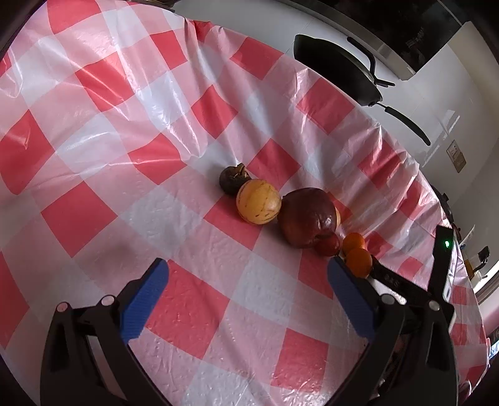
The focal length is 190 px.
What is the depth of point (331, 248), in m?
0.216
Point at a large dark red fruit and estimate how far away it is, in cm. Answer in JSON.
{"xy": [307, 216], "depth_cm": 18.3}
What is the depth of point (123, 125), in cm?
14.1
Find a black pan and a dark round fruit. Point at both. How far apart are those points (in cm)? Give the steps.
Black pan: pixel (335, 70), depth ~ 33.9 cm
Dark round fruit: pixel (232, 180), depth ~ 21.3 cm
Offset in the image plane ~ 36.9 cm
Depth offset = 33.9 - 21.3 = 12.6 cm
Total distance = sqrt(offset in the image plane**2 + depth offset**2) = sqrt(36.9**2 + 12.6**2) = 39.0 cm
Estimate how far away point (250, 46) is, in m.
0.185
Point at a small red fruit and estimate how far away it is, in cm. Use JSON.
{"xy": [328, 245], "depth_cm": 21.6}
